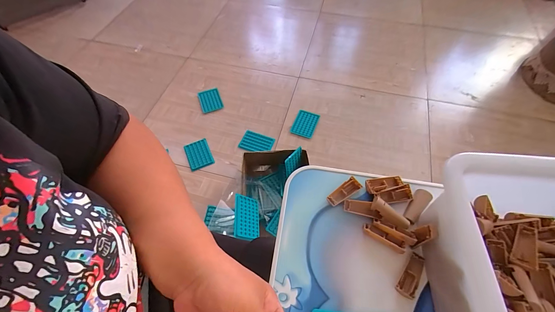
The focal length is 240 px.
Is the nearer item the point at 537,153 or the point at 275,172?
the point at 275,172

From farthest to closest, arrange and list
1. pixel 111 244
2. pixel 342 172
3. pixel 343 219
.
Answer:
pixel 342 172
pixel 343 219
pixel 111 244

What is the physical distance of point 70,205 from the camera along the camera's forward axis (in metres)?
0.165

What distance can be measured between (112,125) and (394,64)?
145.5 centimetres

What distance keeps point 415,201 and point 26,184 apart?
14.79 inches

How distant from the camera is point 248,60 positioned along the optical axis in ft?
4.243

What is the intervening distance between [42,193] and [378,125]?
3.693 feet

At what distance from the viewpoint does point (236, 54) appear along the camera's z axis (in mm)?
1307

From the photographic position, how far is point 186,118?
3.508ft

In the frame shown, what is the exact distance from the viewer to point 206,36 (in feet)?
4.399

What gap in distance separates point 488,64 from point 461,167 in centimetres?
164.3

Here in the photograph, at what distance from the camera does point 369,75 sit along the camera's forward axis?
125.0cm

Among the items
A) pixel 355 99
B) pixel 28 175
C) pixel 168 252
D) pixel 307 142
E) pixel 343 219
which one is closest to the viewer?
pixel 28 175

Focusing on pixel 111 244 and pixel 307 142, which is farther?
pixel 307 142

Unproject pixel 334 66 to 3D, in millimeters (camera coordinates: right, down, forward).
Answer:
(305, -480, 1315)

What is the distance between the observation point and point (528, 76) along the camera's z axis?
1.225 meters

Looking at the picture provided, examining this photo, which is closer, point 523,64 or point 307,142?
point 307,142

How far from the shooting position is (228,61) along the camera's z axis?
1.278 metres

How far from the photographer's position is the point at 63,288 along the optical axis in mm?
145

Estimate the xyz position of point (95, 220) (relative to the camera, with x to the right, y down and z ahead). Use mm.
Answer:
(-129, 46, 173)

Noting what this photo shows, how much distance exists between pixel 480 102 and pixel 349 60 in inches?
26.22

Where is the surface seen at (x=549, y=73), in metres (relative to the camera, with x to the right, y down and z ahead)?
(1.287, -0.390, 1.157)

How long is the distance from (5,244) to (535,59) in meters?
1.901
